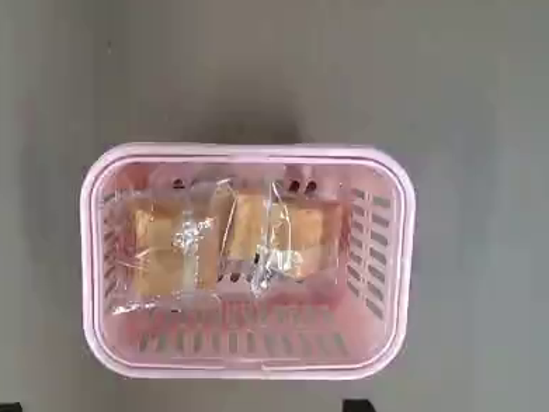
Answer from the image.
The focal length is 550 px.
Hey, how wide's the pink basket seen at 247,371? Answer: 26.7 centimetres
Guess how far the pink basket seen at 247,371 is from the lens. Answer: 45.7 centimetres
